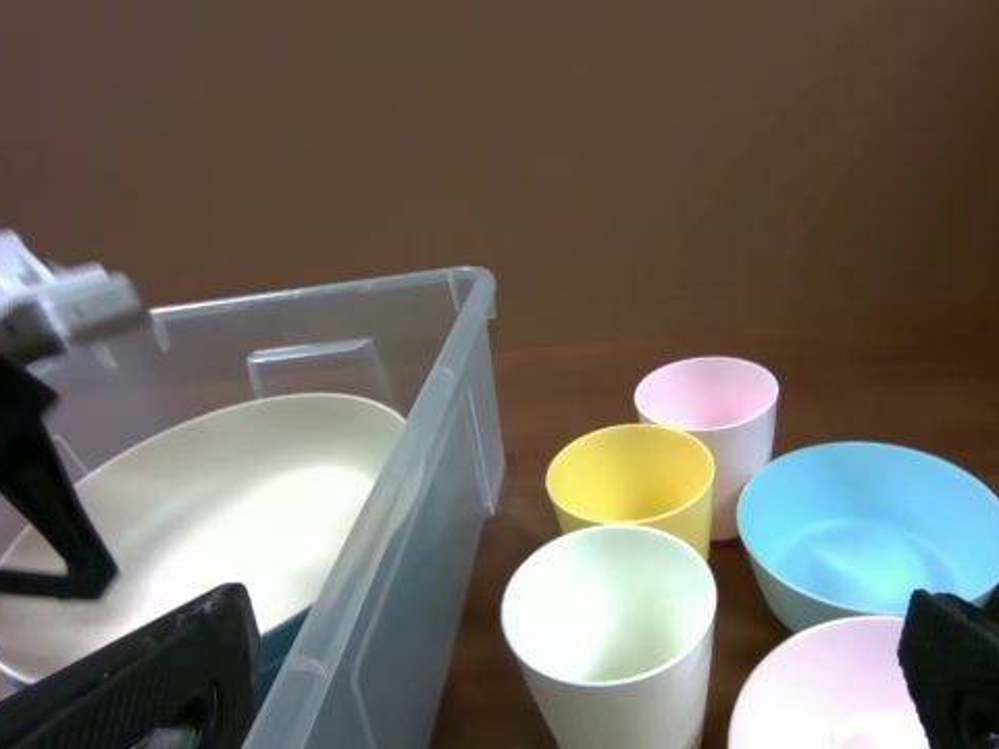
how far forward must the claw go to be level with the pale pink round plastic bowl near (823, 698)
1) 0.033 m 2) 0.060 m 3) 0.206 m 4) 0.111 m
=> 4
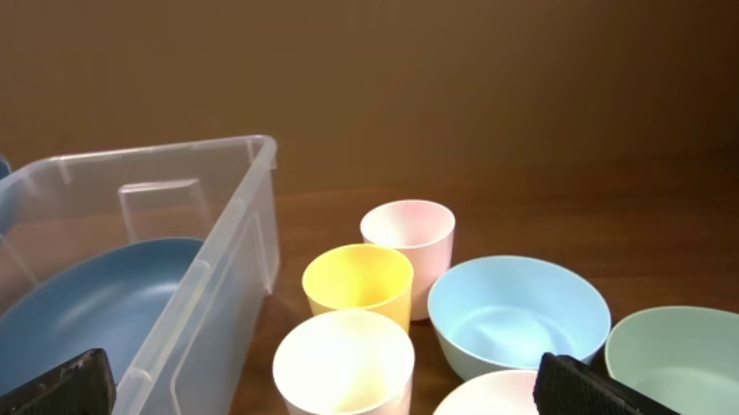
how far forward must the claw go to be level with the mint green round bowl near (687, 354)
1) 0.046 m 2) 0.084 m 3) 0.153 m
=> 3
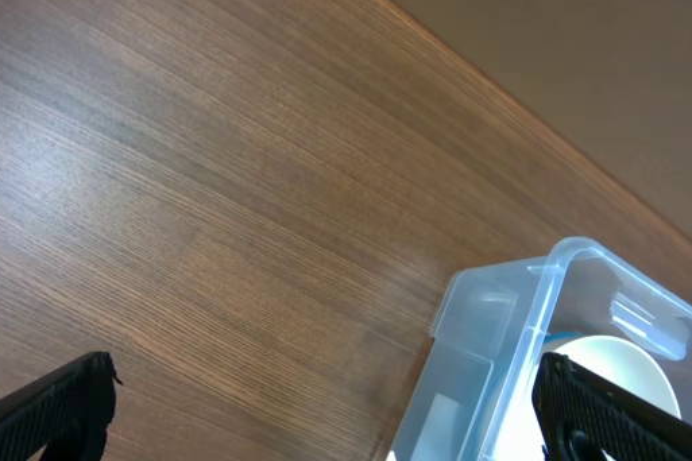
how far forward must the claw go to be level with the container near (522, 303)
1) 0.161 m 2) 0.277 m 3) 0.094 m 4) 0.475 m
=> 1
